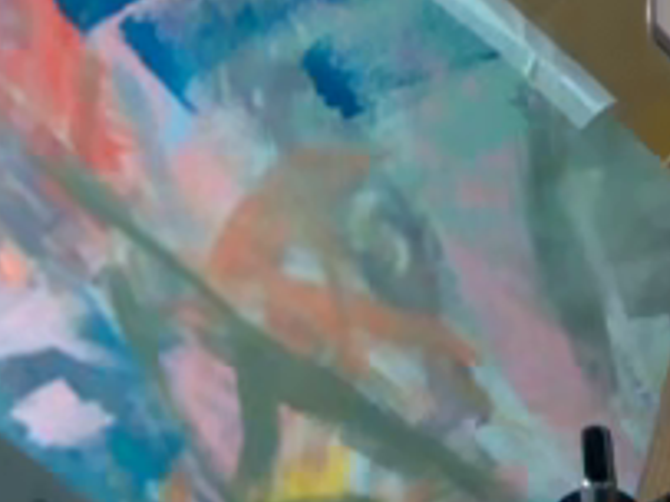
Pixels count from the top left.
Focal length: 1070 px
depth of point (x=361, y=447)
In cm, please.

112.9 centimetres

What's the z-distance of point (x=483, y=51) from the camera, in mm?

818 millimetres

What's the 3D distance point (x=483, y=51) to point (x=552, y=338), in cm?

27.0 centimetres

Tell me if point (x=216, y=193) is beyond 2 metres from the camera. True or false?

false

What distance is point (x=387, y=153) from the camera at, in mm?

909 millimetres

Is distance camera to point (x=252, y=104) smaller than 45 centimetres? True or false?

false

